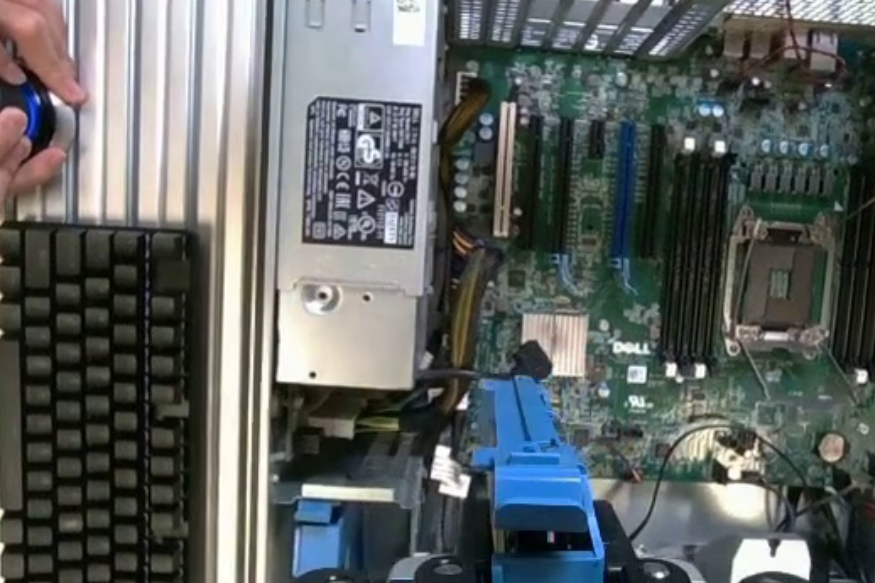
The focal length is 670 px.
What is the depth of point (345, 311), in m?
0.305
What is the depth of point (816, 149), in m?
0.458
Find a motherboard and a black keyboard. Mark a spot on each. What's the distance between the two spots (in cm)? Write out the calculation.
Motherboard: at (688, 261), depth ≈ 46.0 cm
Black keyboard: at (88, 448), depth ≈ 44.4 cm
Difference in the image plane ≈ 42.8 cm
Depth difference = 46.0 - 44.4 = 1.6 cm
Total distance = √(difference in the image plane² + depth difference²) = √(42.8² + 1.6²) = 42.8 cm
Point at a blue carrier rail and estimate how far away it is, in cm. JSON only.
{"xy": [536, 482], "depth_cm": 12.5}
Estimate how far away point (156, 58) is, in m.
0.452
